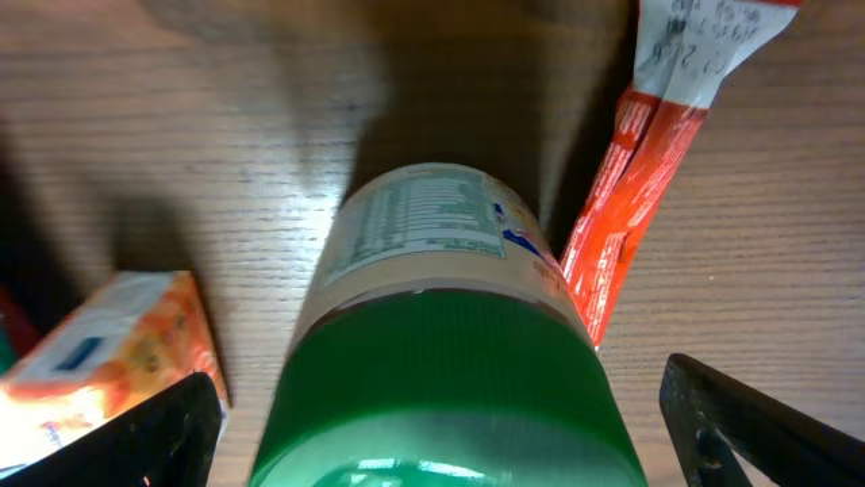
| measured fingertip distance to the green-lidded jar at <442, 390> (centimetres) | 4.0 |
